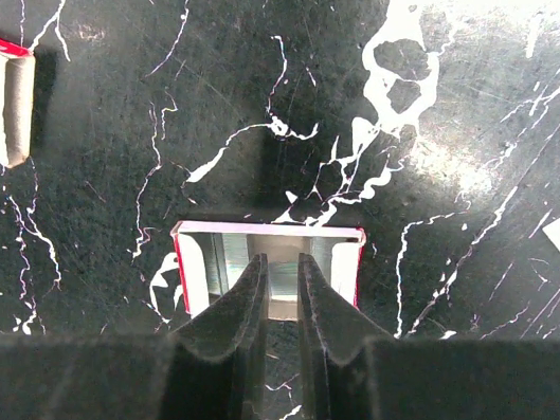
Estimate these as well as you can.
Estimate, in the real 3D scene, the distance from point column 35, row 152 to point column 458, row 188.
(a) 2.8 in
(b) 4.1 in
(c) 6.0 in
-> c
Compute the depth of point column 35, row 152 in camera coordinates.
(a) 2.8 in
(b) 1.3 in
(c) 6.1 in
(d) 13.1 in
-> c
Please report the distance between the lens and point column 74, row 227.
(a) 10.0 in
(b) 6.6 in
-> b
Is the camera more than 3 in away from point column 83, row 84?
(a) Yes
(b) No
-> a
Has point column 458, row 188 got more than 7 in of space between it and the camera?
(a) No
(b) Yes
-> a
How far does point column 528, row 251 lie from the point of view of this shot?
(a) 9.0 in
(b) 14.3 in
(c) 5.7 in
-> c
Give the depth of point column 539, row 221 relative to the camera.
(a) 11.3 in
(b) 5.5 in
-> b
